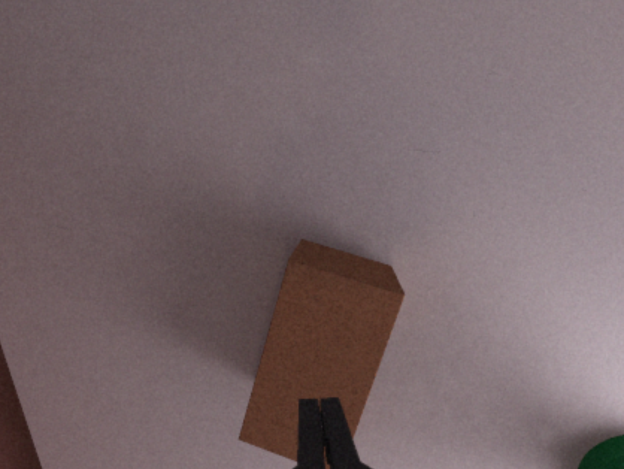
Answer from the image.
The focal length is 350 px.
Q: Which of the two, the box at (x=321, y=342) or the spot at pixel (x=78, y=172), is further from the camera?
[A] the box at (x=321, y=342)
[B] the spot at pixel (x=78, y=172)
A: [B]
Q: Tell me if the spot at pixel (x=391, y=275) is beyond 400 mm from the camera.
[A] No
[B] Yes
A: [A]
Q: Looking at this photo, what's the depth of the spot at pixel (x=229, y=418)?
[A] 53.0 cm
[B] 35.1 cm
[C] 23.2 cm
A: [B]
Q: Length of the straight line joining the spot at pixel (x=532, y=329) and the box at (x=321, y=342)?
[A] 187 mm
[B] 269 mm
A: [A]
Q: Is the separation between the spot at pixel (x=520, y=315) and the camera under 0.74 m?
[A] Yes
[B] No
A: [A]
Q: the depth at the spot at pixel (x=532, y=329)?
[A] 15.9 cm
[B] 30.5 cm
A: [B]
